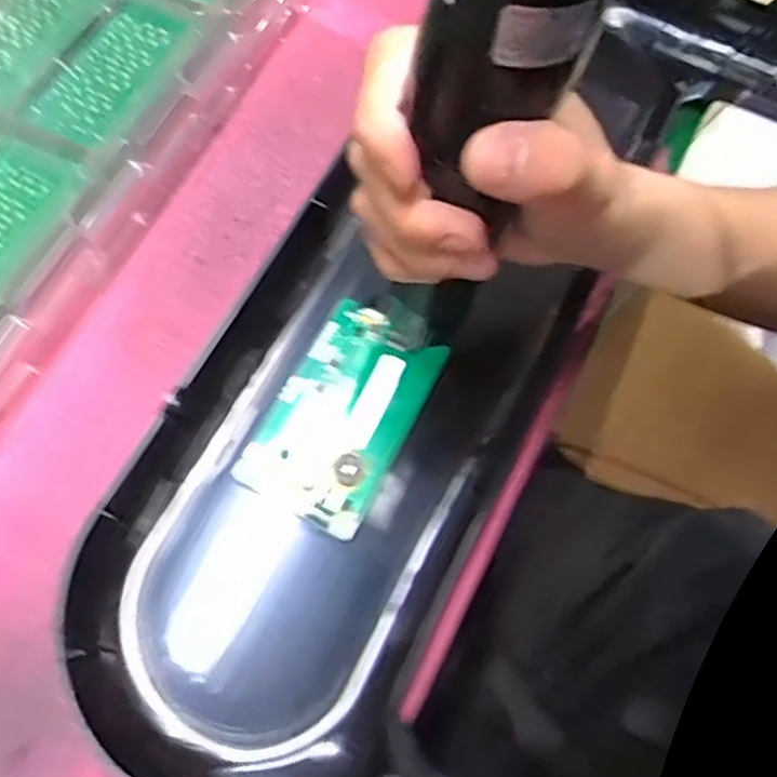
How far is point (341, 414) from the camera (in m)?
0.340
